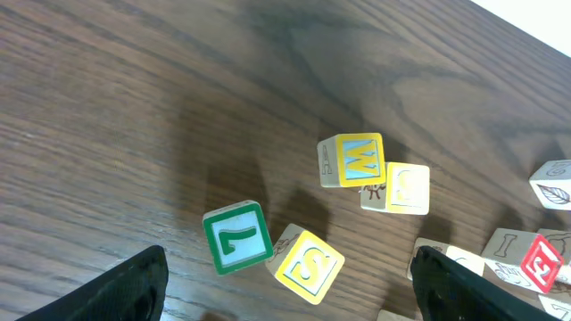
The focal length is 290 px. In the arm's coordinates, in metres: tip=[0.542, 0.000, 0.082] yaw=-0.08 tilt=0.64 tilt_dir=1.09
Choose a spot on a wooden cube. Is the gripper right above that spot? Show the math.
Wooden cube: pixel (304, 264)
Where the gripper would land: (255, 240)
Error right in the image ≈ 0.027 m
Error up in the image ≈ -0.014 m
Image right, in the arm's axes = (cos(yaw), sin(yaw)) = (cos(-0.08), sin(-0.08)) = (0.997, -0.080)
Image up, in the arm's axes = (-sin(yaw), cos(yaw)) = (0.080, 0.997)
Move = error right × image right + error up × image up = 0.027 × (0.997, -0.080) + (-0.014) × (0.080, 0.997) = (0.026, -0.016) m
Goal = tip + move = (0.542, 0.000) + (0.026, -0.016) = (0.568, -0.016) m
Length of the move = √(0.026² + (-0.016)²) = 0.031 m
Lined up (within 0.02 m)? 0.031 ≥ 0.02, so no
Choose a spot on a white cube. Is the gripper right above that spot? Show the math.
White cube: pixel (550, 181)
Where the gripper would land: (255, 240)
Error right in the image ≈ 0.232 m
Error up in the image ≈ 0.036 m
Image right, in the arm's axes = (cos(yaw), sin(yaw)) = (cos(-0.08), sin(-0.08)) = (0.997, -0.080)
Image up, in the arm's axes = (-sin(yaw), cos(yaw)) = (0.080, 0.997)
Move = error right × image right + error up × image up = 0.232 × (0.997, -0.080) + 0.036 × (0.080, 0.997) = (0.234, 0.017) m
Goal = tip + move = (0.542, 0.000) + (0.234, 0.017) = (0.776, 0.017) m
Length of the move = √(0.234² + 0.017²) = 0.235 m
Lined up (within 0.02 m)? 0.235 ≥ 0.02, so no
